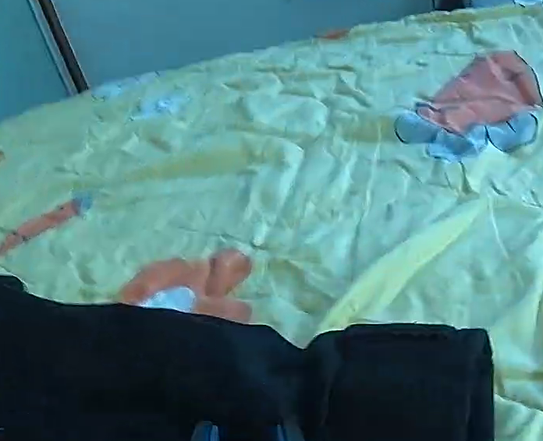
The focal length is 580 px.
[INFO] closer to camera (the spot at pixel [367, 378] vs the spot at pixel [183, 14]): spot at pixel [367, 378]
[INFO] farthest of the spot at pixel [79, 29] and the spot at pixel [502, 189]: spot at pixel [79, 29]
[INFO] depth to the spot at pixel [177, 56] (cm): 159.9
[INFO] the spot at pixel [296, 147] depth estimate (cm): 41.5
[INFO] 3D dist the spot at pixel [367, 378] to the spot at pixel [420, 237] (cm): 12.0
